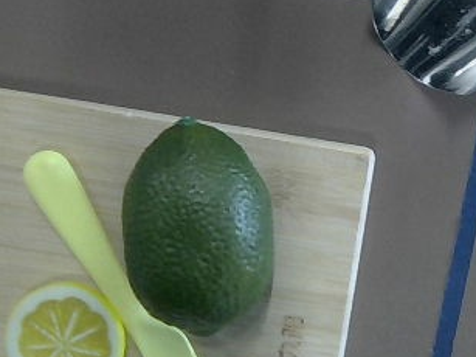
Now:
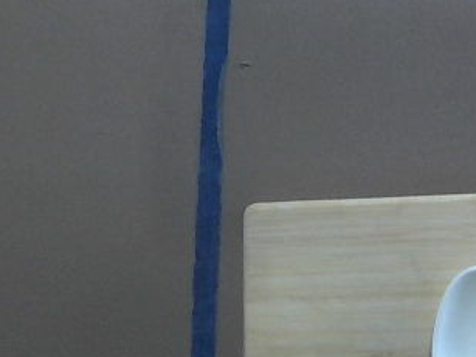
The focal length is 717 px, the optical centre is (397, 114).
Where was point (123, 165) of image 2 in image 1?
out of view
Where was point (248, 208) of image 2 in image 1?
out of view
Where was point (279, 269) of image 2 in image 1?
out of view
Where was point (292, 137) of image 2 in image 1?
out of view
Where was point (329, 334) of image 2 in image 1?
out of view
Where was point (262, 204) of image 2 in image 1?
out of view
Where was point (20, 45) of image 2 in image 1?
out of view
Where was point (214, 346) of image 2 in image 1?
out of view
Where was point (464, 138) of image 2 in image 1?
out of view
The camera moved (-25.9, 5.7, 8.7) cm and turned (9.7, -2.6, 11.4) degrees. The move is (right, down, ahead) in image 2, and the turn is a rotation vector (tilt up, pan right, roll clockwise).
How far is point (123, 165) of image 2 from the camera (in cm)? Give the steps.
Match in image 1: out of view, so can't triangulate
Depth ≈ 28.0 cm
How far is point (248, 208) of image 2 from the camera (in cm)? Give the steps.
Match in image 1: out of view, so can't triangulate
Depth ≈ 26.3 cm
